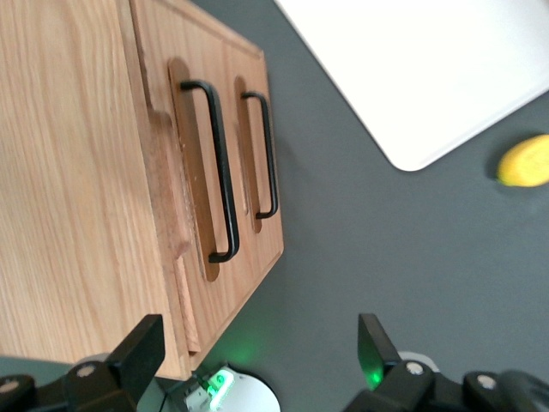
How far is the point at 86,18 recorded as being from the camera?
0.234m

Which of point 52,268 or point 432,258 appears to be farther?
point 432,258

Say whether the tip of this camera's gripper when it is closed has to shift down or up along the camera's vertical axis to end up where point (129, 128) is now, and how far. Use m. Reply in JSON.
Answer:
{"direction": "up", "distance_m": 0.111}

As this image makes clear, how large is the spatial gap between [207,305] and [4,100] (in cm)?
24.6

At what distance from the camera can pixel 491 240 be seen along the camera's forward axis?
0.498 meters

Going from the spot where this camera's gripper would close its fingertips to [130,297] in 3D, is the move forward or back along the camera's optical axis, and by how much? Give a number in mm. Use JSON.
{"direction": "forward", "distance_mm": 128}

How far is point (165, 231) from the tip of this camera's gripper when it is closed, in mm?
146

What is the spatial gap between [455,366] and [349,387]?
19.5cm

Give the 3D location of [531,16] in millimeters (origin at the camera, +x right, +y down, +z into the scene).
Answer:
(324, -243, 421)

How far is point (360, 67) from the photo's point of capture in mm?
494

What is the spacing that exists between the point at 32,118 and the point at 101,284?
150 millimetres

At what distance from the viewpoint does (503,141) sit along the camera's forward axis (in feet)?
1.519

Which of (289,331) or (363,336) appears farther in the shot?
(289,331)

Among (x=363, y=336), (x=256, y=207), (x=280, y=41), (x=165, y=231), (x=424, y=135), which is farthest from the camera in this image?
(x=280, y=41)

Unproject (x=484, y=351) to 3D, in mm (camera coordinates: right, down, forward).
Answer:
(339, 239, 539)

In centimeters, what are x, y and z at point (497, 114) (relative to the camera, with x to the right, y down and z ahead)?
(30.4, -12.8, 45.5)

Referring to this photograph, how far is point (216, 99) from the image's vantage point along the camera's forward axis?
28.8 centimetres

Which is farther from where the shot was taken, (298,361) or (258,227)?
(298,361)

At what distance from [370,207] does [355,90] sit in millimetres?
185

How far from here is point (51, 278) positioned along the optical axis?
12.09 inches

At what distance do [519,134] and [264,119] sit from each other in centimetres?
35.5

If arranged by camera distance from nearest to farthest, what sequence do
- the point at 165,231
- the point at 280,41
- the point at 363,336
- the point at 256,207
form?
the point at 363,336 → the point at 165,231 → the point at 256,207 → the point at 280,41

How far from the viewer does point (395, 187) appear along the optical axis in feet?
1.710

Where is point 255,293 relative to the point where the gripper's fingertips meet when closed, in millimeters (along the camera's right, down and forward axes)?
(-36, 117, 492)

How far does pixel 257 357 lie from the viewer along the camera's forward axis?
68.2 cm

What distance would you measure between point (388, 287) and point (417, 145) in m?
0.242

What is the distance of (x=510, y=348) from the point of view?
0.525 meters
